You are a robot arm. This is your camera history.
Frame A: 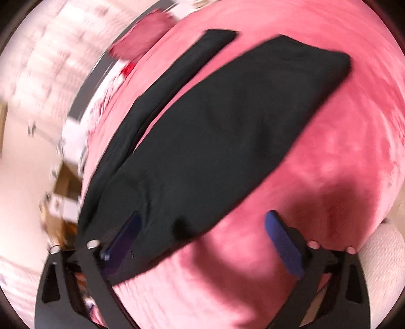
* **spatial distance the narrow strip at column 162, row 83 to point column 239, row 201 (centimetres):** 30
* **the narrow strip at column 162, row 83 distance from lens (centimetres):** 30
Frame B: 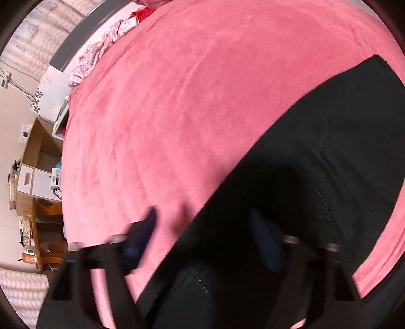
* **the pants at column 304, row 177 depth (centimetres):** 14
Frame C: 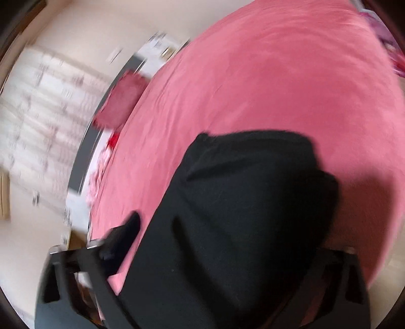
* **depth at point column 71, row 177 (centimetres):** 147
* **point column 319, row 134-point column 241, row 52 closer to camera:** point column 319, row 134
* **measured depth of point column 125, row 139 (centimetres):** 100
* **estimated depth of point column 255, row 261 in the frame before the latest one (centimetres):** 14
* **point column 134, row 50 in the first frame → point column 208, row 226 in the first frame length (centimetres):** 183
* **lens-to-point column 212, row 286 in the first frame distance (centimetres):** 13
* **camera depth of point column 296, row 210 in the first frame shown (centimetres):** 11
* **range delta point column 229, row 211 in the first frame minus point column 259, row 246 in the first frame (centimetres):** 3
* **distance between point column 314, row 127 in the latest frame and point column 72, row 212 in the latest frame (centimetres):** 242
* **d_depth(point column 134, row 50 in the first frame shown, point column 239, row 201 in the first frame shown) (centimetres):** 104
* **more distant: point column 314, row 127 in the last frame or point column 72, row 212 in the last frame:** point column 72, row 212 in the last frame
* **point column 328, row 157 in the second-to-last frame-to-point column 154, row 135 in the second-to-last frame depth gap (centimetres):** 12
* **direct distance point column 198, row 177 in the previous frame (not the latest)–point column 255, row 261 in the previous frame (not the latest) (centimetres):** 12
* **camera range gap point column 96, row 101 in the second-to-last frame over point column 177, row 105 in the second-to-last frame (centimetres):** 18
